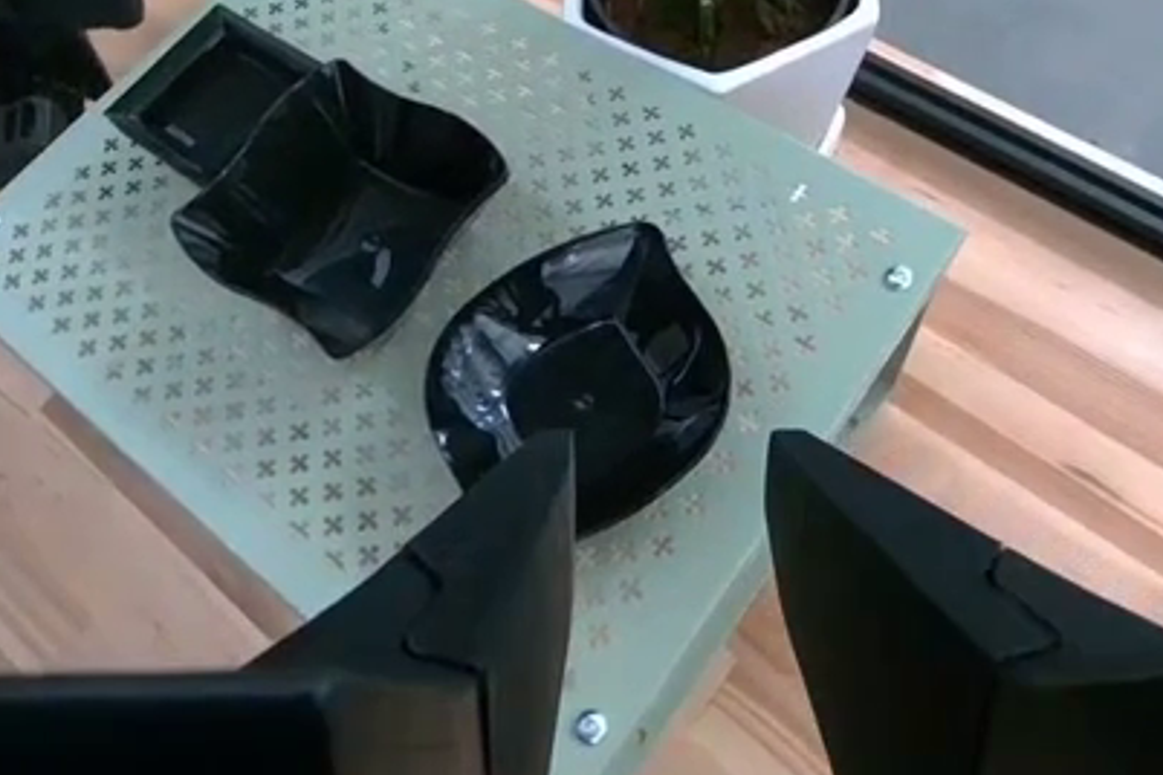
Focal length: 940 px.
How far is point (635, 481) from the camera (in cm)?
26.8
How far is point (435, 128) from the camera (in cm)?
32.0
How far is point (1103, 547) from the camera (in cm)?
40.7
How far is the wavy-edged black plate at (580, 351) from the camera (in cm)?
27.8
